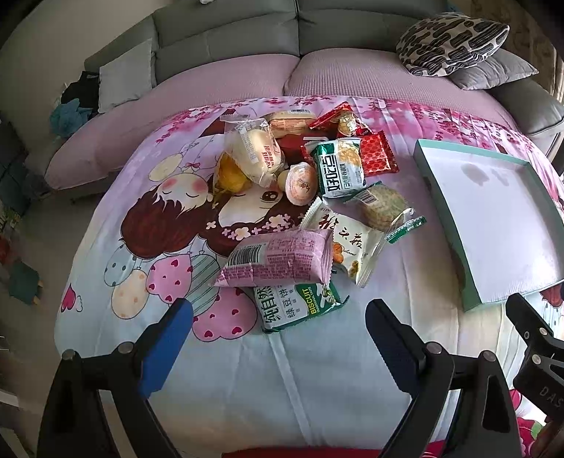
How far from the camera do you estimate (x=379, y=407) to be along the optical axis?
12.7 centimetres

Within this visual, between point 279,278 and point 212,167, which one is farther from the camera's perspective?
point 212,167

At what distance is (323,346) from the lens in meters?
0.167

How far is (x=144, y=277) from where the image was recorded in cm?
22.3

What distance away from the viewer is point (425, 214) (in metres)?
0.221

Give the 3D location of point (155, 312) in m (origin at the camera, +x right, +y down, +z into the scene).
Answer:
(-0.134, 0.087, 0.201)

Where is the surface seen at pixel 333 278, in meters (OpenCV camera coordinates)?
(0.047, 0.045, 0.201)

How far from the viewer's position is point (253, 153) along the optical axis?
0.704ft

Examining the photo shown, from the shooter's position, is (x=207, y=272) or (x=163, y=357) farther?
(x=207, y=272)

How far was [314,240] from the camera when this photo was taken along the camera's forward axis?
16.9 cm

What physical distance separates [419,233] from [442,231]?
0.034 metres

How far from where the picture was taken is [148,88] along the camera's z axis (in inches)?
33.91

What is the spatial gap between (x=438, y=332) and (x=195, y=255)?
25.9 cm

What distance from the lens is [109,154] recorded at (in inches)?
25.35

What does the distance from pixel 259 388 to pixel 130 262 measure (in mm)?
210

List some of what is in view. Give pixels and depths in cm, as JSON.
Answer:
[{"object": "red foil packet", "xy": [377, 154], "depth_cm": 25.9}]

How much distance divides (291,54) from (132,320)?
1077 mm

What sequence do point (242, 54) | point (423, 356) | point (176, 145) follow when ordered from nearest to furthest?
point (423, 356), point (176, 145), point (242, 54)
